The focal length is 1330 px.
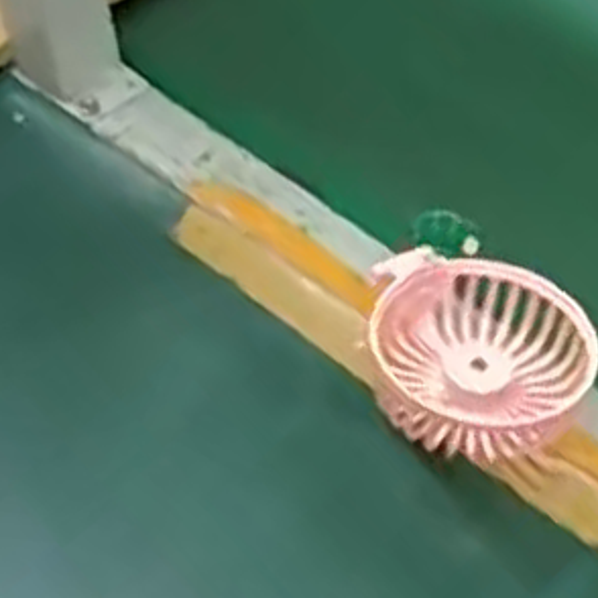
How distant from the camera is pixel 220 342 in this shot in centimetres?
57.7

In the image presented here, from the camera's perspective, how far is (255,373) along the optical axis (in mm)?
565

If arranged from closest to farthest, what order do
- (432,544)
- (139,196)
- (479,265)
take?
(432,544) < (479,265) < (139,196)

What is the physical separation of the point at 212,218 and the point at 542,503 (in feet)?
0.69

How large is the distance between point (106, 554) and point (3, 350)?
116 millimetres

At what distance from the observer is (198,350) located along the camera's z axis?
1.891ft

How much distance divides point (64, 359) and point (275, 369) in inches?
3.64

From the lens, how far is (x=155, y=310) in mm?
593

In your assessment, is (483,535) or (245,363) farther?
(245,363)

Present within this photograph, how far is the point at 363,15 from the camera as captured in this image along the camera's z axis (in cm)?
78.3

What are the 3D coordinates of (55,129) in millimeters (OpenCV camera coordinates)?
(-118, -83, 665)

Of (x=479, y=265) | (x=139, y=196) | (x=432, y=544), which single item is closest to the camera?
(x=432, y=544)

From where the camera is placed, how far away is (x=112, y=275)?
603 mm

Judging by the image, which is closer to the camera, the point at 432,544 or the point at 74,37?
the point at 432,544

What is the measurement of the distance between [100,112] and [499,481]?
28.5 cm

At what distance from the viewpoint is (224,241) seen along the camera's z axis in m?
0.61

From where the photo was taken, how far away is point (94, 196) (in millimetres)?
630

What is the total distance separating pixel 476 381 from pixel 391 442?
1.65 inches

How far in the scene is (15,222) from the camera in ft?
2.06

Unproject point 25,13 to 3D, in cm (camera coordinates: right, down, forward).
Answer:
(-13.3, -13.9, 66.9)

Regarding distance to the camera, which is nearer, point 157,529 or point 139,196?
point 157,529

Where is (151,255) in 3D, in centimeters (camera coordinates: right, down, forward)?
(-6.6, -2.0, 60.8)

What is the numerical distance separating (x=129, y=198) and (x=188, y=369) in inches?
3.95
